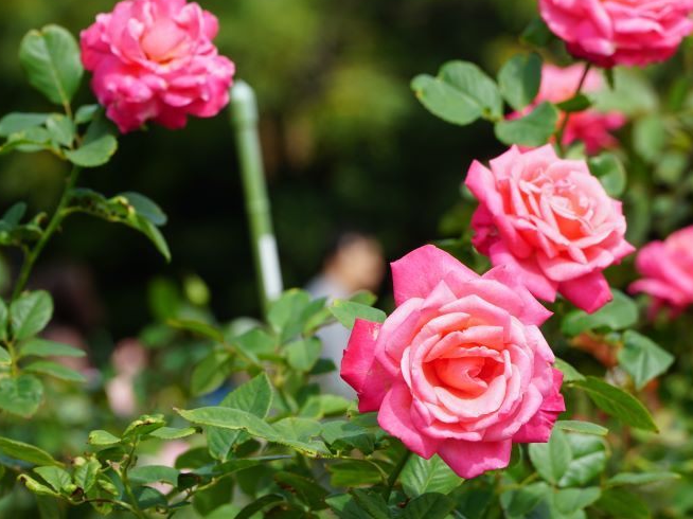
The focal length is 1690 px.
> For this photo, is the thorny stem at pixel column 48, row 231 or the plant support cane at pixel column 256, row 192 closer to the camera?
The thorny stem
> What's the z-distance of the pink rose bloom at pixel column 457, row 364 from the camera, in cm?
74.4 cm
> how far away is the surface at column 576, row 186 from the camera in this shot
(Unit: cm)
82.5 cm
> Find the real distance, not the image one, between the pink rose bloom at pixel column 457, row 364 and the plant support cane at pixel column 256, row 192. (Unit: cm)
47.3 cm
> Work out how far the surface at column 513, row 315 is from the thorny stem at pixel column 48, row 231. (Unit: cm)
27.5 cm
